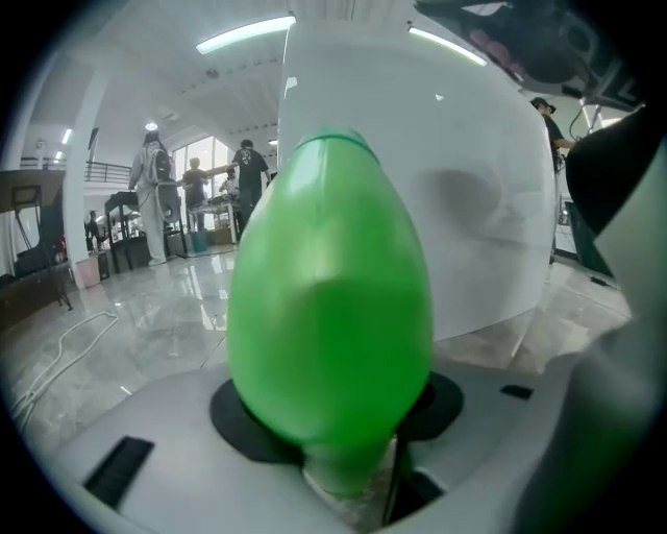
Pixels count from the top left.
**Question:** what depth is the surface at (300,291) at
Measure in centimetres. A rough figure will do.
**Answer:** Close to 11 centimetres.

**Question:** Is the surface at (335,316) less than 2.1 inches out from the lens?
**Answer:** no

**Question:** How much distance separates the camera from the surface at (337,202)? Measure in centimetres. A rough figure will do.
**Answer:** The depth is 11 centimetres.

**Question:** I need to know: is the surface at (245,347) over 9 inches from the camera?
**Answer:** no

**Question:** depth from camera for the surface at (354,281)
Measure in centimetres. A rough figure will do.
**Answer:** Its depth is about 11 centimetres.

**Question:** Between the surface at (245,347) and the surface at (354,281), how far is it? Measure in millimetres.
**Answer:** Looks like 102 millimetres.

